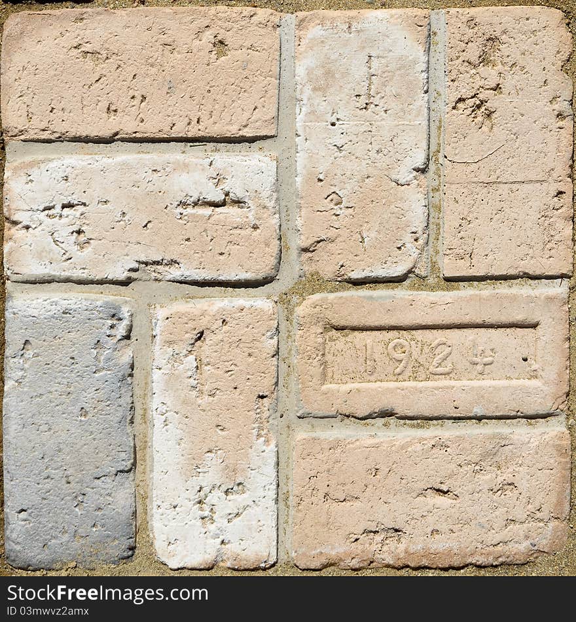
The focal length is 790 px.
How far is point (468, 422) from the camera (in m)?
0.592
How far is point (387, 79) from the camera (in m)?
0.575
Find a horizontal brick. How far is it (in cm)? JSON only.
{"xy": [431, 497], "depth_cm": 59.0}
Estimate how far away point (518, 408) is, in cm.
58.9
